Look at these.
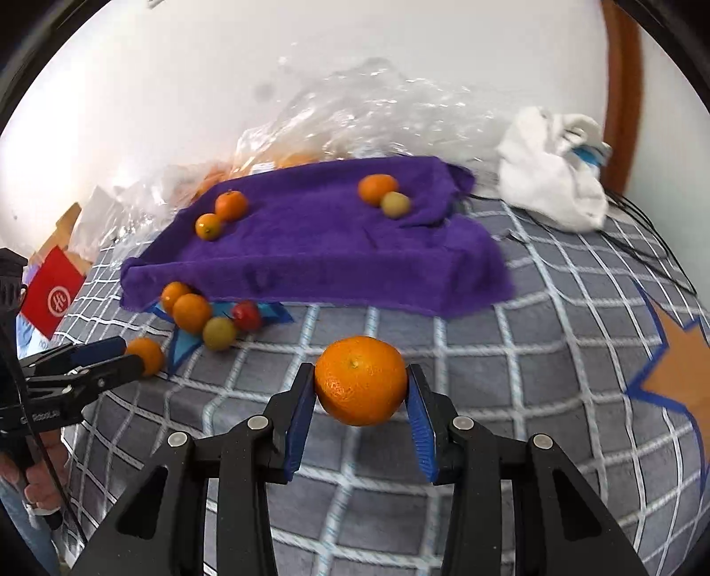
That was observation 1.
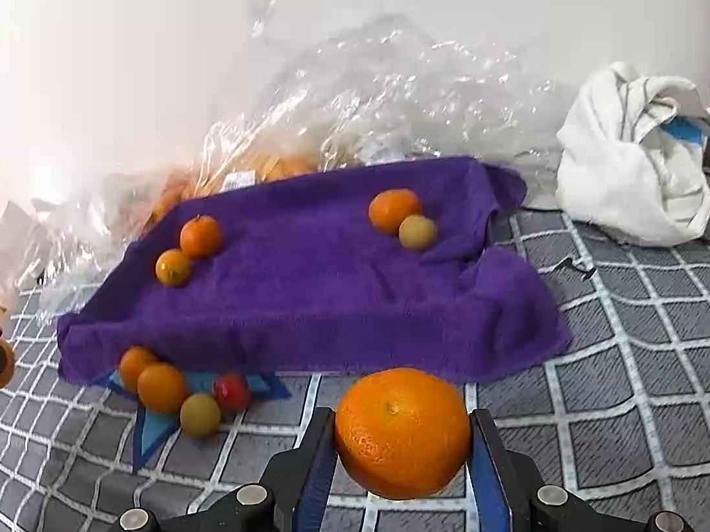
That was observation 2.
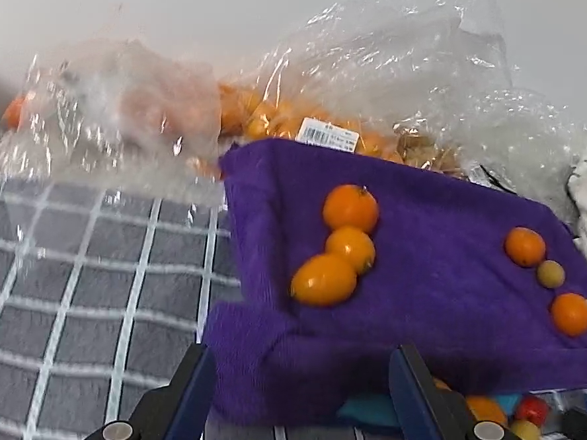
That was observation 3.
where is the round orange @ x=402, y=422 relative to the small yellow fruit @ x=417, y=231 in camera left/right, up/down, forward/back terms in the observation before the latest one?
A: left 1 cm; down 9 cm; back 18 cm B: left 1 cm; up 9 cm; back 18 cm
A
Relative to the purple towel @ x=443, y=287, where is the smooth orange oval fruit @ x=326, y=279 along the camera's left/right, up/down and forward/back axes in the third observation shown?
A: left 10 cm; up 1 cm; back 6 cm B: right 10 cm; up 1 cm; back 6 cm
A
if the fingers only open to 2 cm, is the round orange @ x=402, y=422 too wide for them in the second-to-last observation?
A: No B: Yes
B
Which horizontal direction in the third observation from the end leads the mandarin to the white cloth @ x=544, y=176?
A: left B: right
B
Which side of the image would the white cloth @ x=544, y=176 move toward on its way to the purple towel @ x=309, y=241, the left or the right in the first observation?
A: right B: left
B
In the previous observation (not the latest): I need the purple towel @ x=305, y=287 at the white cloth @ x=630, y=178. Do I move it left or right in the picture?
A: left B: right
B
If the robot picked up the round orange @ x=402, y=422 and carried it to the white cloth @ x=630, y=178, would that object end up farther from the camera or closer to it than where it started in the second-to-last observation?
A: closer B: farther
B
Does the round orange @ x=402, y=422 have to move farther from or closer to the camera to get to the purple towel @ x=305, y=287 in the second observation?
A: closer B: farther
B
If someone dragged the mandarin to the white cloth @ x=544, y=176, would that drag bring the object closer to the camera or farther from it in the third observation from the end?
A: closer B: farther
B
